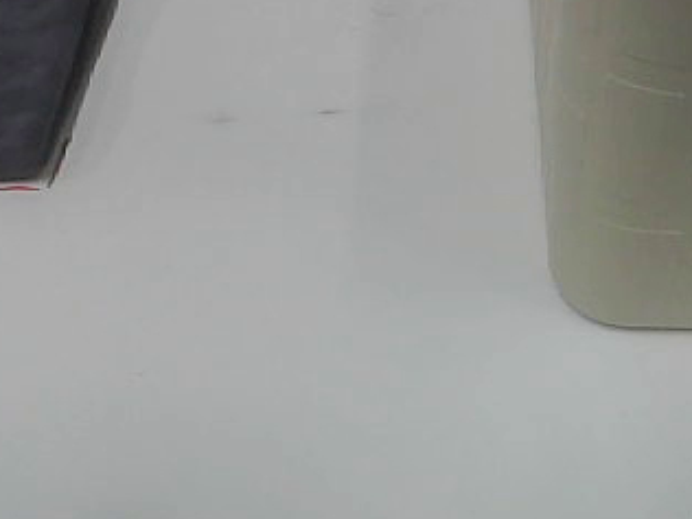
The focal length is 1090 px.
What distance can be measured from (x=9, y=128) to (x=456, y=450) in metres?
0.27

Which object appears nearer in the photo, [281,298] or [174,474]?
[174,474]

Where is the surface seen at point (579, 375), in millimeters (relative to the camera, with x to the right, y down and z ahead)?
(94, 47, 434)

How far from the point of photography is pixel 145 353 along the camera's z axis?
1.497 feet

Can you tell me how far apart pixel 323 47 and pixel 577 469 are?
0.28m

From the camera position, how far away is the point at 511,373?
0.44m

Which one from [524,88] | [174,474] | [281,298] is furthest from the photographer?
[524,88]

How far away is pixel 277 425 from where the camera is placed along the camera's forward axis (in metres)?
0.43

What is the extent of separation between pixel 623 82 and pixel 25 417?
0.26 m

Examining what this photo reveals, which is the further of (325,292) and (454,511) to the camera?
(325,292)

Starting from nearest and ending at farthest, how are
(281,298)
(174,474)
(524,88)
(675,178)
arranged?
(675,178)
(174,474)
(281,298)
(524,88)

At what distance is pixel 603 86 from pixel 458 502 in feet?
0.52

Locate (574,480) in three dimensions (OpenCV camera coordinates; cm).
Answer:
(8.5, 8.3, 40.1)

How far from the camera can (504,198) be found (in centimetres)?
50.5

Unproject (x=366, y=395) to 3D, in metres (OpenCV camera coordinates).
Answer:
(0.008, 0.054, 0.434)

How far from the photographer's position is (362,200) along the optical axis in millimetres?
510

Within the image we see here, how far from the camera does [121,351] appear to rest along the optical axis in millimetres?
458

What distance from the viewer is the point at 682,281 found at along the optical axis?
41.2 cm

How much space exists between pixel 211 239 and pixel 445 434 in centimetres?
14.8

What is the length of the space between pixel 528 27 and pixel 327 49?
10.9 cm

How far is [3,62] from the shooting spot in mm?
566

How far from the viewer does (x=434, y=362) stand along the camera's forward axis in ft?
1.45

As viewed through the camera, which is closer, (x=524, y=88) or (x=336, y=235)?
(x=336, y=235)
